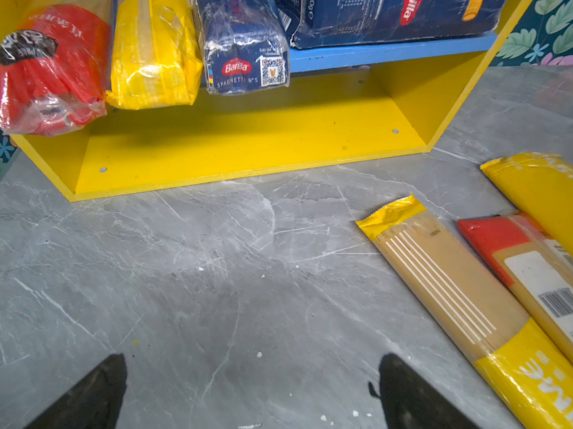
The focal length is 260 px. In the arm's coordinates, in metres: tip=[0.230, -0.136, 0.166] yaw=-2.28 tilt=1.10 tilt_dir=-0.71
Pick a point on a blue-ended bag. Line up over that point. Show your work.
Blue-ended bag: pixel (244, 45)
Spot straight below the gripper: (251, 401)
Error right in the image ≈ -0.004 m
Error up in the image ≈ 0.193 m
Image right, in the arm's axes = (cos(yaw), sin(yaw)) = (cos(-2.28), sin(-2.28)) = (-0.651, -0.759)
Image up, in the arm's axes = (-sin(yaw), cos(yaw)) = (0.759, -0.651)
Move = error right × image right + error up × image up = -0.004 × (-0.651, -0.759) + 0.193 × (0.759, -0.651) = (0.149, -0.123) m
New position = tip + move = (0.230, -0.136) + (0.149, -0.123) = (0.379, -0.259) m
Length of the move = √(0.149² + (-0.123)²) = 0.193 m
Lined up already (within 0.02 m)? 0.193 ≥ 0.02, so no
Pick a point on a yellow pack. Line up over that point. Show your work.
Yellow pack: pixel (535, 184)
Spot straight below the gripper: (251, 401)
Error right in the image ≈ 0.341 m
Error up in the image ≈ 0.198 m
Image right, in the arm's axes = (cos(yaw), sin(yaw)) = (cos(-2.28), sin(-2.28)) = (-0.651, -0.759)
Image up, in the arm's axes = (-sin(yaw), cos(yaw)) = (0.759, -0.651)
Move = error right × image right + error up × image up = 0.341 × (-0.651, -0.759) + 0.198 × (0.759, -0.651) = (-0.072, -0.388) m
New position = tip + move = (0.230, -0.136) + (-0.072, -0.388) = (0.158, -0.524) m
Length of the move = √((-0.072)² + (-0.388)²) = 0.395 m
Lined up already (within 0.02 m)? 0.395 ≥ 0.02, so no
